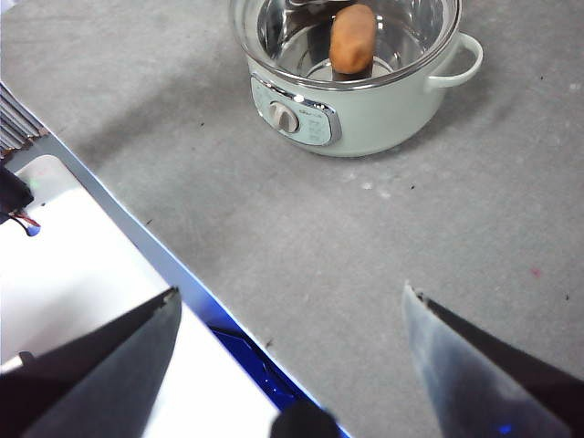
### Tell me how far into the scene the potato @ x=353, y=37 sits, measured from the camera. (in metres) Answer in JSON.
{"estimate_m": 0.473}

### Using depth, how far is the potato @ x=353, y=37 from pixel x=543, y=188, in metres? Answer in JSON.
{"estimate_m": 0.277}

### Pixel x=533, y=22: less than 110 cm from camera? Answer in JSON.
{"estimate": true}

